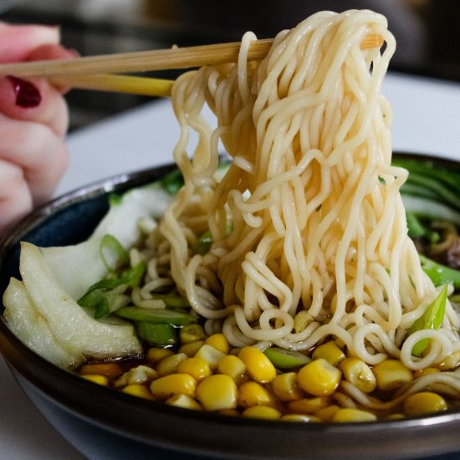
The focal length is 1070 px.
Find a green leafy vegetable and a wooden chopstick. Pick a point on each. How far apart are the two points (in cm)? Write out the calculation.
Green leafy vegetable: pixel (156, 315), depth ≈ 35.0 cm
Wooden chopstick: pixel (116, 84), depth ≈ 36.7 cm
Gap in the image plane ≈ 7.9 cm
Depth gap = 36.7 − 35.0 = 1.7 cm
Distance = √(gap in the image plane² + depth gap²) = √(7.9² + 1.7²) = 8.1 cm
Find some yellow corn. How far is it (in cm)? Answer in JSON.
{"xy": [173, 385], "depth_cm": 31.3}
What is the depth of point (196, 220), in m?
0.392
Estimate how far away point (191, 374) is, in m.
0.319
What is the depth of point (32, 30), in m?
0.409
